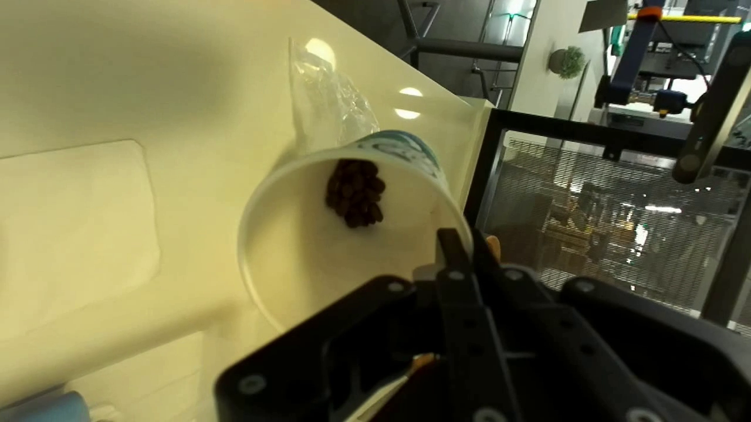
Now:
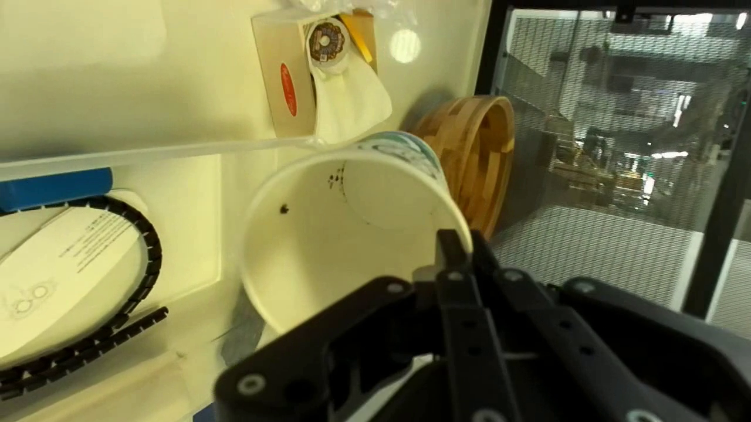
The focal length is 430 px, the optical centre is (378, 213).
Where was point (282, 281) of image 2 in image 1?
moved
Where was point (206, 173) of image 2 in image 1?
[184, 370]
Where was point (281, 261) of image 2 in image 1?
moved
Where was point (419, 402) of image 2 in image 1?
on the gripper
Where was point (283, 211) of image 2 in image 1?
moved
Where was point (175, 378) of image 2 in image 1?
out of view
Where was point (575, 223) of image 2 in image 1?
hidden
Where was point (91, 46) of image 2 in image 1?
[81, 297]
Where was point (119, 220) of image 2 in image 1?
out of view
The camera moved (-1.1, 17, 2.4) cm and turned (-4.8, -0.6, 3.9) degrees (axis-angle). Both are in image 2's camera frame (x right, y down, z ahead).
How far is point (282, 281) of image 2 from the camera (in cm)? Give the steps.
In image 1: it moved, so can't triangulate
Depth ≈ 17.9 cm
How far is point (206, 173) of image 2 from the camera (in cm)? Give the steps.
In image 1: (184, 370)
Lens distortion: small
With the camera's turn undone = (184, 370) rotated by (4.8, 0.6, -3.9) degrees = (204, 342)
Parallax in y = 342 − 173 = 169 px
Pixels from centre = 342 − 213 = 129 px
Depth = (focal length × move down − pixels from centre × move ahead) / parallax = (430 × 17 − 129 × 2.4) / 169 = (7310 − 309.6) / 169 = 7000.4 / 169 = 41.4 cm
